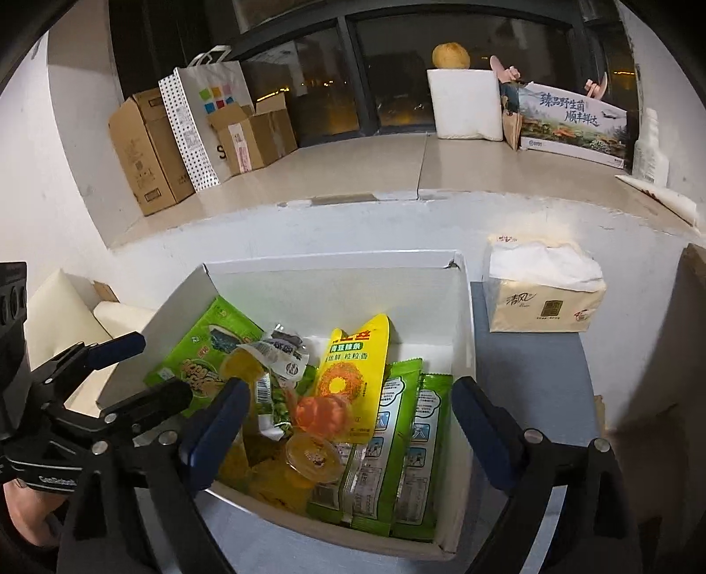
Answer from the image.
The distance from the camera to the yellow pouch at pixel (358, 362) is 24.2 cm.
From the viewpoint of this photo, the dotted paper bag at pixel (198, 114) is 55.6 cm away.
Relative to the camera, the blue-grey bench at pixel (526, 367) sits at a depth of 23.4 cm.
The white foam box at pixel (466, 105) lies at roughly 48.2 cm from the camera.
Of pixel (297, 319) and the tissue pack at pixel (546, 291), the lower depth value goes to the tissue pack at pixel (546, 291).
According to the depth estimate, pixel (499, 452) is 6.4 cm from the camera.
